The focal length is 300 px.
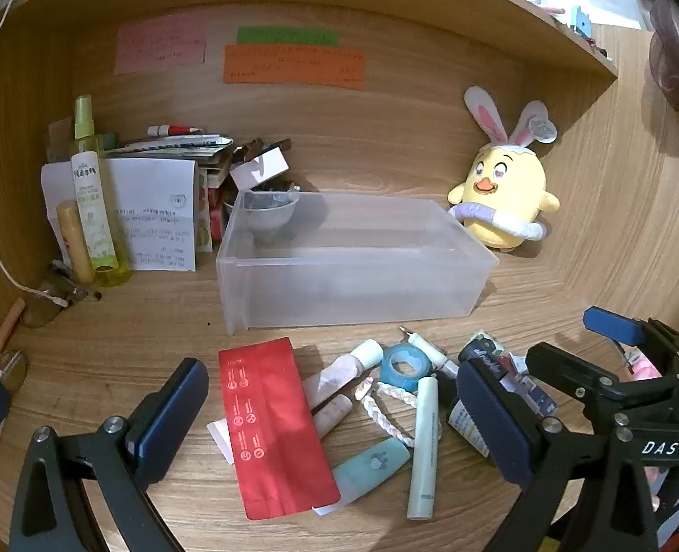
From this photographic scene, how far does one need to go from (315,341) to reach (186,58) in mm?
418

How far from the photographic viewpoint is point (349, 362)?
0.729 feet

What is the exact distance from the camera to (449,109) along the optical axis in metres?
0.435

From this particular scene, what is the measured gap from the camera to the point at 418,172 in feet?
1.618

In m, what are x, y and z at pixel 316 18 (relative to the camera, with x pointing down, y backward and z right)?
(-0.370, -0.315, -0.031)

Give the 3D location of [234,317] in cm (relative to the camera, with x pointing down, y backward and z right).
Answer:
(3.6, -24.8, -9.1)

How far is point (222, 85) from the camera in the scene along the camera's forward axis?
0.344 metres

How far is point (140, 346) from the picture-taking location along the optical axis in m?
0.223

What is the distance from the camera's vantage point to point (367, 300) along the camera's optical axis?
0.875 ft

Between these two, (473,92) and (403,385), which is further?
(473,92)

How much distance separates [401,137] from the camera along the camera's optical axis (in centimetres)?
45.2

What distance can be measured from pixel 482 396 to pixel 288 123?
1.414 ft

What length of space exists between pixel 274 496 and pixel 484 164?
1.632 ft

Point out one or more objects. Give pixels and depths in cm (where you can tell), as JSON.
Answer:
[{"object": "pale green tube", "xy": [423, 448], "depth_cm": 16.5}, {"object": "red pouch", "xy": [269, 424], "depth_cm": 16.6}, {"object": "small grey bowl", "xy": [269, 211], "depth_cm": 36.1}, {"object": "white braided cord", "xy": [377, 417]}, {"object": "blue tape roll", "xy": [404, 368]}, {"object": "wooden desk", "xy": [146, 311], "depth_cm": 26.0}]

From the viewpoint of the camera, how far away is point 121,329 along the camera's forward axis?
0.766 ft

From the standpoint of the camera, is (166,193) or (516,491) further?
(166,193)

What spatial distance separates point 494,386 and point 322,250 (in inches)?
12.74

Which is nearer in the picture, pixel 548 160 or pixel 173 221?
pixel 173 221
